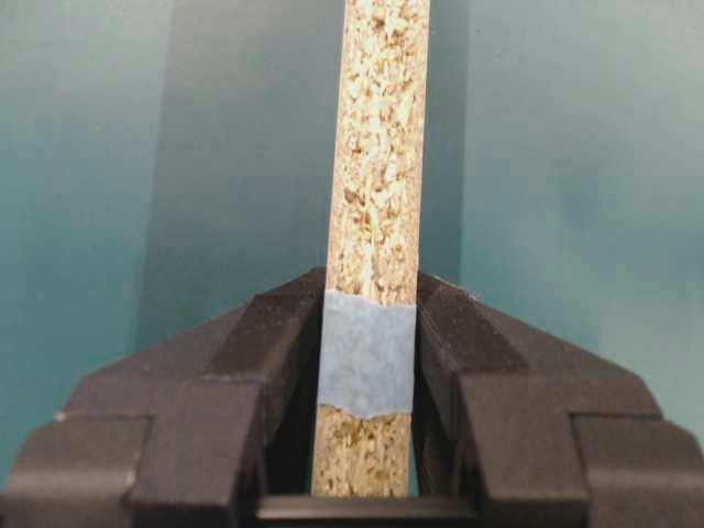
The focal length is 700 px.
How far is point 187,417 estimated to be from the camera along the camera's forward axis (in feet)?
0.250

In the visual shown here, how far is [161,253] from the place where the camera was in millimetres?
162

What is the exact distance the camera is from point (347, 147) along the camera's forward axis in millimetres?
141

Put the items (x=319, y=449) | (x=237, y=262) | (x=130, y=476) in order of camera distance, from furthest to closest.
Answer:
1. (x=237, y=262)
2. (x=319, y=449)
3. (x=130, y=476)

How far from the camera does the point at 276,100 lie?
17.0cm

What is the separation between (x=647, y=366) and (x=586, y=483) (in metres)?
0.108

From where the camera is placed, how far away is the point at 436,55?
0.174 m

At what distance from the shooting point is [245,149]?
0.168 metres

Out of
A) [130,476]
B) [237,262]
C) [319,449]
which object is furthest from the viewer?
[237,262]

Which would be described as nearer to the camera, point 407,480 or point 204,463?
point 204,463

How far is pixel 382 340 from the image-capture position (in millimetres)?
128

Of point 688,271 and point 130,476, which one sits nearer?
point 130,476

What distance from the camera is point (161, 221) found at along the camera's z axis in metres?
0.164

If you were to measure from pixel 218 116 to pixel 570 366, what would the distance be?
0.364ft

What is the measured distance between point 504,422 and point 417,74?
0.086m

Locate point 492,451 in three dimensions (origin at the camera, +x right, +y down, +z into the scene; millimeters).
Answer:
(16, 20, 72)

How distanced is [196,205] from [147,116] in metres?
0.025

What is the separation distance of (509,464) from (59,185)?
5.14 inches

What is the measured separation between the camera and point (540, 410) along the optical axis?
3.05 inches

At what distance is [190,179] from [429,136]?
0.058 m

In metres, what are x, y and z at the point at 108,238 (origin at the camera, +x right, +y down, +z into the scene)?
(-0.054, -0.005, 0.162)

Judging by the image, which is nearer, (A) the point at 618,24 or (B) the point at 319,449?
(B) the point at 319,449

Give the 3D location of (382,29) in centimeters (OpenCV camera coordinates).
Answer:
(0.9, -4.7, 14.2)
